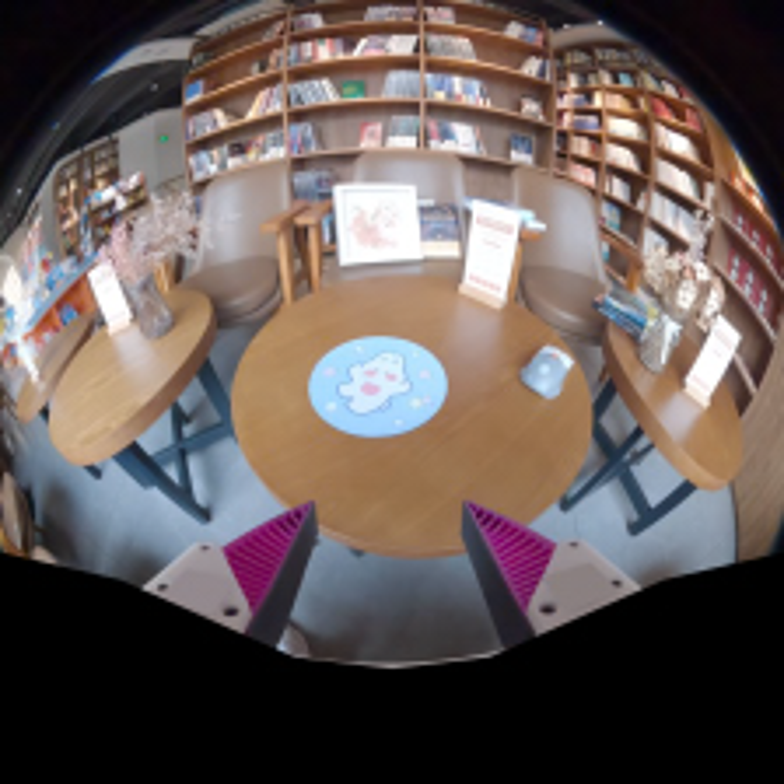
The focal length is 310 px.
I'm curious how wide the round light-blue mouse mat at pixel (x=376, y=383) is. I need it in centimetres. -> Around 20.1 cm across.
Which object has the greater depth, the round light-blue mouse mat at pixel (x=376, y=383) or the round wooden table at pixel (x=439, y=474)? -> That would be the round light-blue mouse mat.
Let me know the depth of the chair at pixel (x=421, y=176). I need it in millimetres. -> Its depth is about 956 mm.
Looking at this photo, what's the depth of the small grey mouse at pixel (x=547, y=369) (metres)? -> Depth: 0.425 m.
